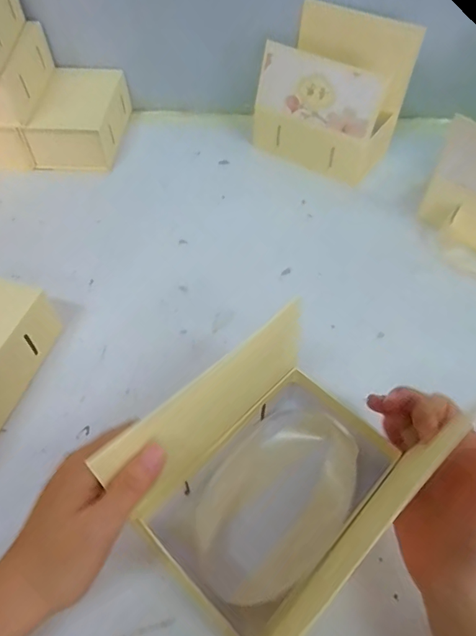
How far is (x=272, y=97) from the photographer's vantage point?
558 millimetres

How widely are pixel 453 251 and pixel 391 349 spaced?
0.17 m

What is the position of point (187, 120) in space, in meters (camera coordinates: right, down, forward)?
(-0.076, -0.298, 0.656)

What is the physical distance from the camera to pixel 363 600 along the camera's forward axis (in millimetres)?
305

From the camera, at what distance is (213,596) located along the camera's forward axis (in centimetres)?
30.0

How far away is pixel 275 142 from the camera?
0.59 meters

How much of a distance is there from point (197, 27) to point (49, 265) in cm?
41.8

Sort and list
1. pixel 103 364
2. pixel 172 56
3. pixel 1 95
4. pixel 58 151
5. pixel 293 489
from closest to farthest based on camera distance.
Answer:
pixel 293 489 → pixel 103 364 → pixel 1 95 → pixel 58 151 → pixel 172 56

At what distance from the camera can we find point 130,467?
23.9 centimetres

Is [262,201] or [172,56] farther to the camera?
[172,56]

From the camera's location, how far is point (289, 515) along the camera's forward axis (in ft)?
1.05

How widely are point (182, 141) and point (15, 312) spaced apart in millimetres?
371

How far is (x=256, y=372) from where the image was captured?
11.77 inches

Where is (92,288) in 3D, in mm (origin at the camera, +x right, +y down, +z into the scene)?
(-153, -31, 463)

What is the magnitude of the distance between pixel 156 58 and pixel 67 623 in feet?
2.25

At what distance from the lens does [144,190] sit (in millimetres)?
555

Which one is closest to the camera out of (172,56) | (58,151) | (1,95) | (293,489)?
(293,489)

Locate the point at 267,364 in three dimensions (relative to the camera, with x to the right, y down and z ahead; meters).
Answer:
(0.020, 0.031, 0.302)

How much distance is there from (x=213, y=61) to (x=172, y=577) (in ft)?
2.15

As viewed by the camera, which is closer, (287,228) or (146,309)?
(146,309)

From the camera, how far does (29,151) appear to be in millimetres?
562

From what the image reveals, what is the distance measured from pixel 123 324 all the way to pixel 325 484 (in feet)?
0.78

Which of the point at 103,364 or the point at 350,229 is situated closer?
the point at 103,364
